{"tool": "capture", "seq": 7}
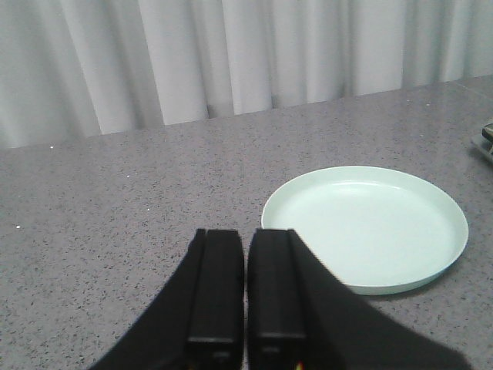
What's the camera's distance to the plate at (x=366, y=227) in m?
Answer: About 0.370 m.
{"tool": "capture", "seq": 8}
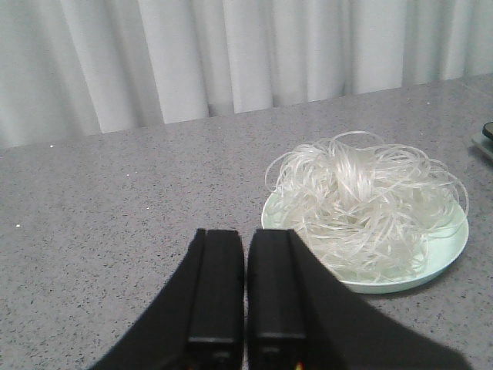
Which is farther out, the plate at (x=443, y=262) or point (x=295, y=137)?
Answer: Point (x=295, y=137).
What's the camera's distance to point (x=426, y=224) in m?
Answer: About 0.353 m.
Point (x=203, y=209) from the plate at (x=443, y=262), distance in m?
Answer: About 0.245 m.
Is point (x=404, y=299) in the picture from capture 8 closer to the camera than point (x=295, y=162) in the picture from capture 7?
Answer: Yes.
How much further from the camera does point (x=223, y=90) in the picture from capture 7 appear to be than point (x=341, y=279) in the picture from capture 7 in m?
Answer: About 0.392 m.
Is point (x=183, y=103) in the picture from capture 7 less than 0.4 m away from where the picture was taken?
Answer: No.
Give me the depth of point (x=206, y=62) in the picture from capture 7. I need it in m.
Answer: About 0.683 m.
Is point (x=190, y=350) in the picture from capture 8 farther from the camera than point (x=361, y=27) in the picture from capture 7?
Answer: No.
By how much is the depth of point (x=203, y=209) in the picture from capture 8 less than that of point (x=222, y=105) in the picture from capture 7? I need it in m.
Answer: 0.291 m.
